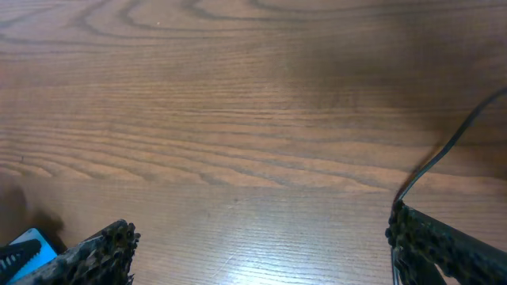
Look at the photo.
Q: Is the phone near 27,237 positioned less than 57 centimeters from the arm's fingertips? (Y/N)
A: Y.
